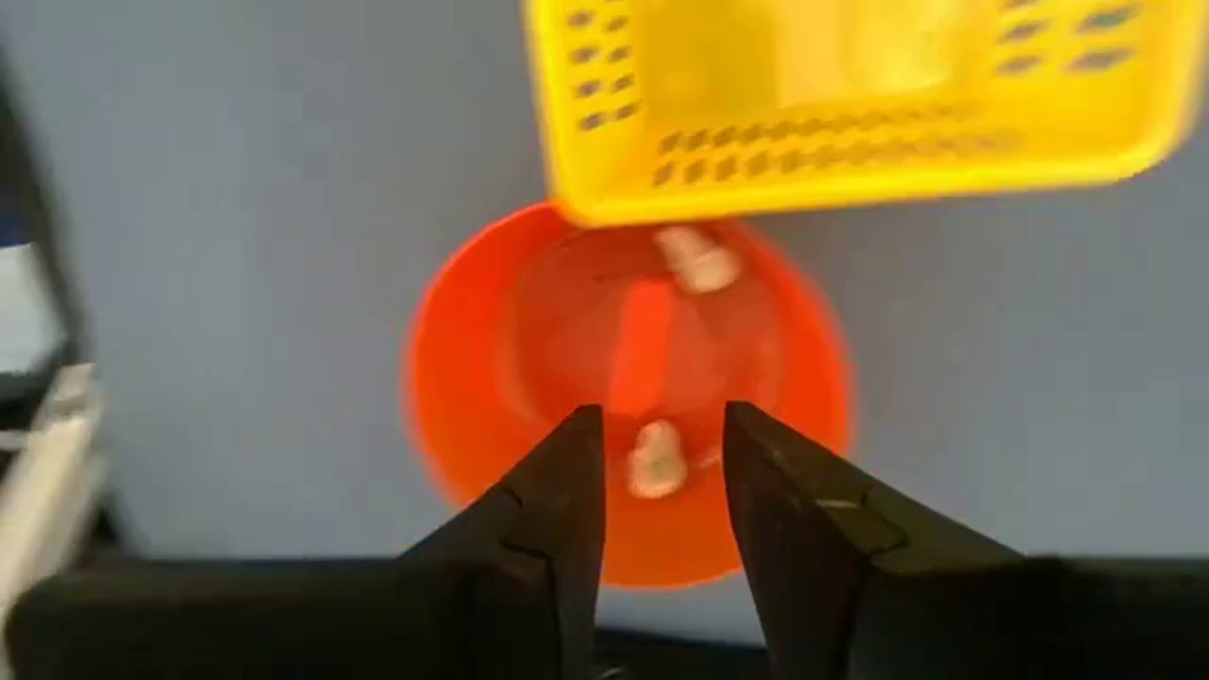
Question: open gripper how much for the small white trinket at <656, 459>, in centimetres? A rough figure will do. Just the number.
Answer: 2

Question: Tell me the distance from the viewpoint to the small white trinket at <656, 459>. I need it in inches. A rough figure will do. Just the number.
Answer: 8

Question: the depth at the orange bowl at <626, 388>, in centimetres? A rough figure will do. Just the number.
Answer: 21

